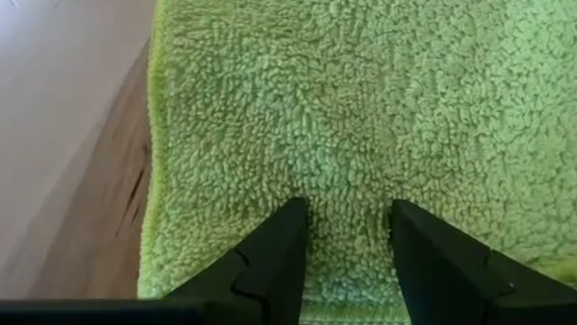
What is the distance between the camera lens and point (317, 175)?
0.11 meters

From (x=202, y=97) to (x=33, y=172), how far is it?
0.161 ft

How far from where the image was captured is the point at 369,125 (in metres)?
0.11

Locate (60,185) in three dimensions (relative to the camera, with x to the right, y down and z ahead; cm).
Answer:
(-6.1, 0.6, 10.9)

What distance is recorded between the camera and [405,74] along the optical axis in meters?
0.11

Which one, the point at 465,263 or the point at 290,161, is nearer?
the point at 465,263

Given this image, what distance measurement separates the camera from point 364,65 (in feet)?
0.38

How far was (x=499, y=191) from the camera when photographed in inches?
4.16

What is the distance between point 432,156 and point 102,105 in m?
0.10

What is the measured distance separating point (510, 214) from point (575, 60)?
0.05m

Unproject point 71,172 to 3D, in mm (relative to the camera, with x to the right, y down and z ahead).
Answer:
(-58, 3, 110)

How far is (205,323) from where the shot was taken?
36 millimetres

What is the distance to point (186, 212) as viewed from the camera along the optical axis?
10.7cm

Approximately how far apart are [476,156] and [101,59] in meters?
0.11

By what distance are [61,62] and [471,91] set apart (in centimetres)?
12.1

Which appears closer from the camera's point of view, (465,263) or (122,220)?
(465,263)

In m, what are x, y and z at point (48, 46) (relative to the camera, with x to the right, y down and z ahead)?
(-0.071, -0.035, 0.121)

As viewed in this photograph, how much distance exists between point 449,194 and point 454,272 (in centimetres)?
4.4

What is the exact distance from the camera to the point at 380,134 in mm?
111

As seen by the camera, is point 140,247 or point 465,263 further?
point 140,247

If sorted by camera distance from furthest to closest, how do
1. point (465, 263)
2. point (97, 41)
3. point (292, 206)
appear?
point (97, 41), point (292, 206), point (465, 263)

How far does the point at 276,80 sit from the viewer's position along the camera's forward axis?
0.11m

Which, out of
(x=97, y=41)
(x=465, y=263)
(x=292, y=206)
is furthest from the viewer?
(x=97, y=41)
